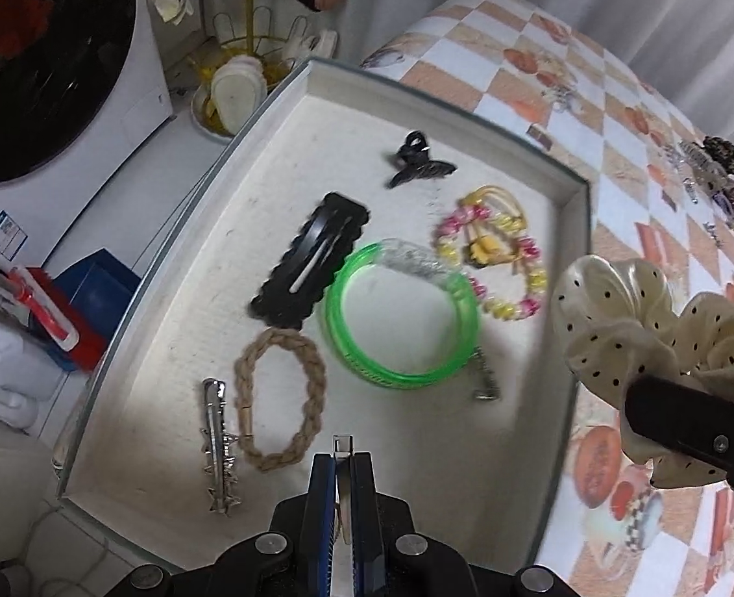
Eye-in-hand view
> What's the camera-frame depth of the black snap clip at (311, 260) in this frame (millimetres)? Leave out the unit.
207
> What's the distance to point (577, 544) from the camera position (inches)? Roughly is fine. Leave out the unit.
7
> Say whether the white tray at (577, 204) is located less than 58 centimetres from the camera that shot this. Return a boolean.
true
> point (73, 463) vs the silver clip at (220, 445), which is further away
silver clip at (220, 445)
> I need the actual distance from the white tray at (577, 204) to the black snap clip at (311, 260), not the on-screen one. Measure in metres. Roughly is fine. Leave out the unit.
0.19
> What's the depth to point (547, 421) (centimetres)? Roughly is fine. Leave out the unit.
19
